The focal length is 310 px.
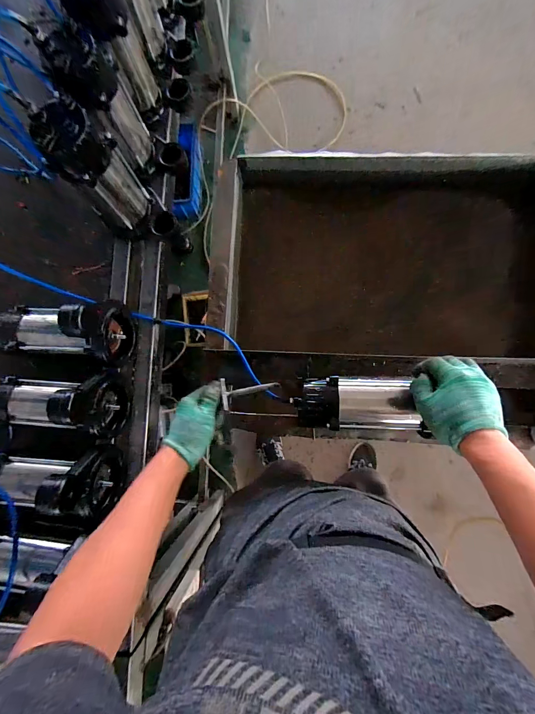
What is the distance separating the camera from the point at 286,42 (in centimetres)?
161.1

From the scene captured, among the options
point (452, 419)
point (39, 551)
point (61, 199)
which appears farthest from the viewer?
point (61, 199)

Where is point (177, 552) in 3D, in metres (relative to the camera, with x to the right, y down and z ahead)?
(-0.227, 0.492, 0.790)

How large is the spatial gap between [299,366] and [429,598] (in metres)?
0.406

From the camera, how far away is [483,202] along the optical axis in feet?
2.227

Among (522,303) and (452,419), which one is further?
(522,303)

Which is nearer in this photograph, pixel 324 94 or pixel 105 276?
pixel 105 276

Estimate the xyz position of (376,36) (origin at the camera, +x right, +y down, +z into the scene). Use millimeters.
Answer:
(558, -1639, 1604)

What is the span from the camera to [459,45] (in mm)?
1543

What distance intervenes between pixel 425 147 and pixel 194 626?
2.073 metres

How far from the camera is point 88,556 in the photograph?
353mm

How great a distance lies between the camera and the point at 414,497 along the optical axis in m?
1.253

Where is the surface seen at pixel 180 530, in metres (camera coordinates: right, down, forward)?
(-0.258, 0.518, 0.934)

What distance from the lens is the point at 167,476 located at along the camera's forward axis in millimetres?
437

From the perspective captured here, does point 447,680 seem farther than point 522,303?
No

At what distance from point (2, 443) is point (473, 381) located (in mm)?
816

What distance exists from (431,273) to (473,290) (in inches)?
3.88

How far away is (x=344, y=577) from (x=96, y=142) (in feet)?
2.125

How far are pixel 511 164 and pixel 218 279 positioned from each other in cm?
63.9

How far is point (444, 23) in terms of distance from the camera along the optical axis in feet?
5.014

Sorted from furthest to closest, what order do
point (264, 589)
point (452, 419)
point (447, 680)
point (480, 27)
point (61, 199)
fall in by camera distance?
point (480, 27) → point (61, 199) → point (452, 419) → point (264, 589) → point (447, 680)

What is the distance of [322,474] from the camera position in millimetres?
1287

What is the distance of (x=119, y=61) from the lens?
0.584 metres
